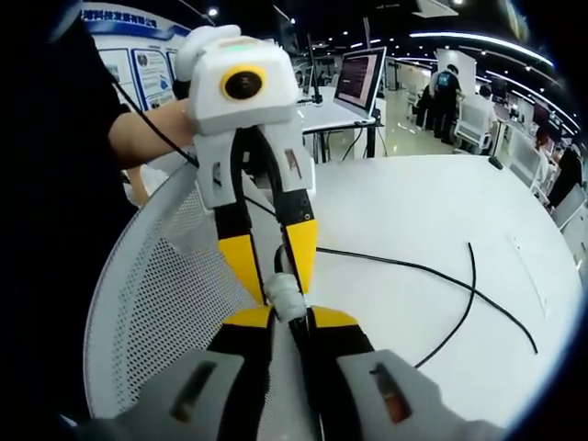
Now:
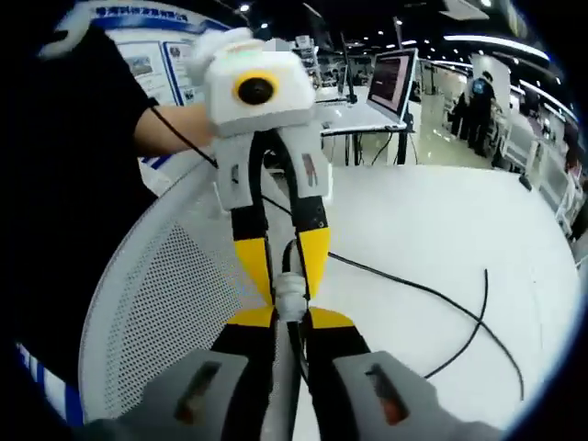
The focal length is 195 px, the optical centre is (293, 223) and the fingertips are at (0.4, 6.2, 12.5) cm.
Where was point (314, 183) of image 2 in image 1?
[298, 177]
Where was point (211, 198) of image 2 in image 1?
[194, 202]
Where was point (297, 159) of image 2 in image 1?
[280, 155]
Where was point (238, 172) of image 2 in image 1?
[220, 170]
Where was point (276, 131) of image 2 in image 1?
[258, 128]
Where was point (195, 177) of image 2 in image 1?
[177, 181]
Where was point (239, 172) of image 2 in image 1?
[221, 170]
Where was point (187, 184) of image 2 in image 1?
[170, 187]
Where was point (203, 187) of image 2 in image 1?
[185, 191]
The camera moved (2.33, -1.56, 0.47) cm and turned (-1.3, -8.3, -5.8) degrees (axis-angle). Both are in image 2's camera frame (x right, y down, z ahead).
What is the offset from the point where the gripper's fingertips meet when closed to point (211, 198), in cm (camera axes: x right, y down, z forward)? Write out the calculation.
In image 1: (194, 202)
Lens distortion: too large to triangulate
Depth by eye ≈ 23.5 cm
Right of the camera ≈ -10.5 cm
Down from the camera ≈ -3.2 cm
From the fingertips = (right, down, depth) - fingertips = (-10.5, -3.2, 23.5) - (0.4, 6.2, 12.5) = (-10.9, -9.4, 11.0) cm
Between the fingers? no
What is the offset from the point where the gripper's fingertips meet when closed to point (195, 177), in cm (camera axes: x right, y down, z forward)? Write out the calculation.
In image 1: (177, 181)
Lens distortion: too large to triangulate
Depth by eye ≈ 21.3 cm
Right of the camera ≈ -12.0 cm
Down from the camera ≈ -5.6 cm
From the fingertips = (right, down, depth) - fingertips = (-12.0, -5.6, 21.3) - (0.4, 6.2, 12.5) = (-12.4, -11.8, 8.8) cm
Between the fingers? no
